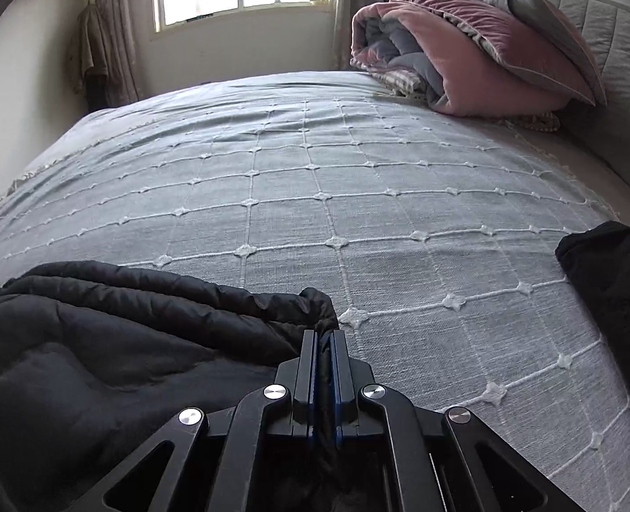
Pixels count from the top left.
1. Measure the surface at (x=338, y=261) to the surface at (x=126, y=229), straight line.
A: 20.7 centimeters B: 7.3 centimeters C: 4.3 centimeters D: 12.3 centimeters
A: 20.7 centimeters
2. which of the pillow at (x=471, y=52) and the bedspread at (x=324, y=204) does the camera see from farther away
A: the pillow B: the bedspread
A: the pillow
3. Checking: how far is the surface at (x=126, y=229) from my camera right now?
A: 49.8 centimeters B: 22.8 centimeters
B: 22.8 centimeters
4. From where the camera sits, does the surface at (x=322, y=41) lie nearer than the surface at (x=338, y=261)?
A: No B: Yes
A: No
5. For this photo, is the surface at (x=330, y=505) or the surface at (x=430, y=191) closer to the camera?
A: the surface at (x=430, y=191) B: the surface at (x=330, y=505)
B: the surface at (x=330, y=505)
